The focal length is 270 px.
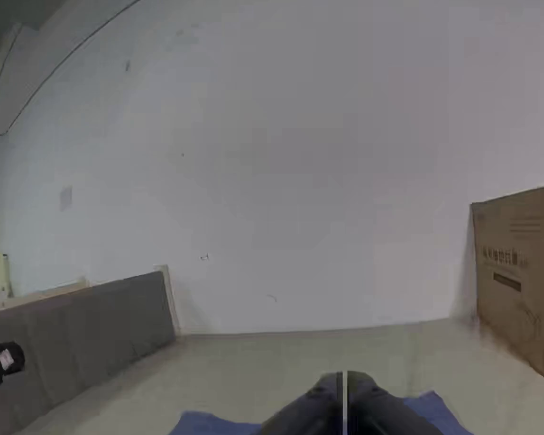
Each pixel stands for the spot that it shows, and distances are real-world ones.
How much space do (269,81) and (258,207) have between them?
630 mm

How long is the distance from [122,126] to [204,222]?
38.65 inches

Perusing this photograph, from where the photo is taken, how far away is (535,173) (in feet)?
2.590

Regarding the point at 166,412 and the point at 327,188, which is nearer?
the point at 166,412

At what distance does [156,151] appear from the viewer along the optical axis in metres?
1.494

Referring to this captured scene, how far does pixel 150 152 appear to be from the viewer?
1.512 meters

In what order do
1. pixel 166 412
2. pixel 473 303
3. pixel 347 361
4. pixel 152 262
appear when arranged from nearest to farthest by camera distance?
1. pixel 166 412
2. pixel 347 361
3. pixel 473 303
4. pixel 152 262

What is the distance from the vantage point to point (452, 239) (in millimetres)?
943

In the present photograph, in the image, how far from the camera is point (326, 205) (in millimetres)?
1140

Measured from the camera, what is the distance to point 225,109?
1343mm

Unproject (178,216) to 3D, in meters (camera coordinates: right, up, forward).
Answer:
(-0.500, 0.016, 1.411)

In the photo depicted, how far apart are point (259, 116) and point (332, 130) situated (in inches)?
14.18

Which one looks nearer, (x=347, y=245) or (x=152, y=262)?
(x=347, y=245)

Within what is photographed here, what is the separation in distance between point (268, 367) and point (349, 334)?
15.22 inches

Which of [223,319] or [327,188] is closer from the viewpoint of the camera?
[327,188]

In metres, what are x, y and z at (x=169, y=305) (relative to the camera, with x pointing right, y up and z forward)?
(-0.573, -0.443, 1.355)

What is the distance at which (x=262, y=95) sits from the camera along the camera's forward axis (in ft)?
4.170

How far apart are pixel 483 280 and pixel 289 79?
1259mm

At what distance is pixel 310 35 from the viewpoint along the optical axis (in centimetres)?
120.1

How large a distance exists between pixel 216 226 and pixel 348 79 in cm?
92.4

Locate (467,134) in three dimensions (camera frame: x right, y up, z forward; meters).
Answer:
(0.811, 0.406, 0.929)

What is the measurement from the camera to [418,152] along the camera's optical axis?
101.0cm

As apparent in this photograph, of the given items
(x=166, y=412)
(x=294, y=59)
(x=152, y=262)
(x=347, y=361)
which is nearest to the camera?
(x=166, y=412)
